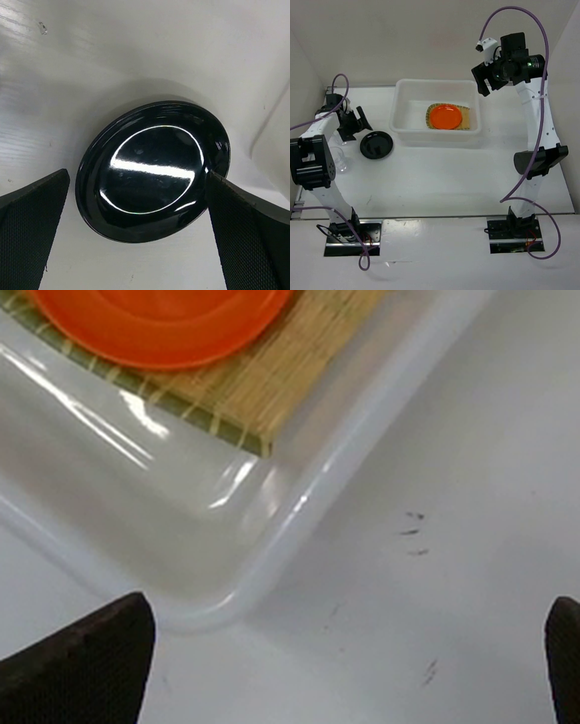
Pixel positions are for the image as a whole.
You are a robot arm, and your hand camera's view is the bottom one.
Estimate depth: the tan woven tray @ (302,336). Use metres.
0.428 metres
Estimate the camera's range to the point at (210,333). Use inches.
16.5 inches
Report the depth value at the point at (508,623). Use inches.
18.7 inches
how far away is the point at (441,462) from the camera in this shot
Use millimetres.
466 millimetres
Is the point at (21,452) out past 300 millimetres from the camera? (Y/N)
Y
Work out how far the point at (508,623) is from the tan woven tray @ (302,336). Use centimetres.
21.5 centimetres
